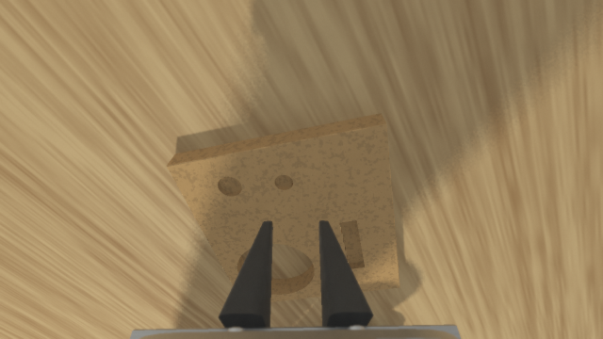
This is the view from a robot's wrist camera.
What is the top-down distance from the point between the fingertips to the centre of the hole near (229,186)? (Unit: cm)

4.1 centimeters

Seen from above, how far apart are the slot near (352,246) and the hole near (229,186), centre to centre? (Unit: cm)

8.8 centimeters

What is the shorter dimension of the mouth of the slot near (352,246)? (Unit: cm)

1.1 centimeters

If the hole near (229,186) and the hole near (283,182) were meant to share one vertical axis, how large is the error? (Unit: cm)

3.2 centimeters

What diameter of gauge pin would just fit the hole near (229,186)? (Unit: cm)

1.4 centimeters

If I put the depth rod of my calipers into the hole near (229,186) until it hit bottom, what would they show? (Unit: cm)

0.4 centimeters

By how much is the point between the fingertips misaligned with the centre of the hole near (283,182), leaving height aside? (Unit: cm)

1.1 centimeters

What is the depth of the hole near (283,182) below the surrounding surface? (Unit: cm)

0.3 centimeters

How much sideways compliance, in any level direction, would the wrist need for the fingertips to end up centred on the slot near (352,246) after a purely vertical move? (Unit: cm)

6.6 centimeters

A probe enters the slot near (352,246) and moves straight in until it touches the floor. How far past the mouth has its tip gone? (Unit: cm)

0.5 centimeters

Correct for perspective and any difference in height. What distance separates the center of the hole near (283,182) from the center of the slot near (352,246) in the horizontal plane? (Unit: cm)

6.7 centimeters

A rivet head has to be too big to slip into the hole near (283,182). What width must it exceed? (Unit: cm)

1.1 centimeters

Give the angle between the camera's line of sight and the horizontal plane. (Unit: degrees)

57°

